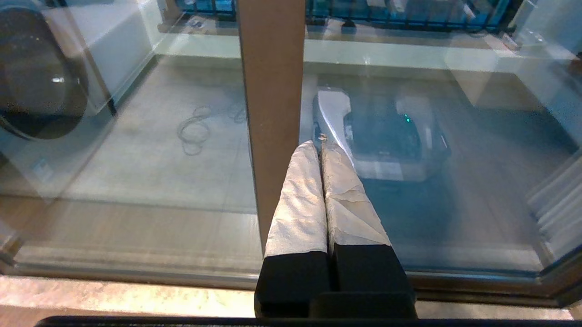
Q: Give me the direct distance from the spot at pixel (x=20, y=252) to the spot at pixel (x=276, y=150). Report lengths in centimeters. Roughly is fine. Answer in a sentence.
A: The vector from the spot at pixel (x=20, y=252) to the spot at pixel (x=276, y=150) has a length of 61 centimeters.
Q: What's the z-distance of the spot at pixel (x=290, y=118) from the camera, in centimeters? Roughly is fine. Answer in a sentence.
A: The distance from the camera to the spot at pixel (x=290, y=118) is 23 centimeters.
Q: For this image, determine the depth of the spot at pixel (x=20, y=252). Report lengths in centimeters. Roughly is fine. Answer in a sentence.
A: The camera sees the spot at pixel (x=20, y=252) at a depth of 56 centimeters.
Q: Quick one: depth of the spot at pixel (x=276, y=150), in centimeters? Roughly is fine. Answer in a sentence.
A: As far as I can tell, the spot at pixel (x=276, y=150) is 26 centimeters from the camera.
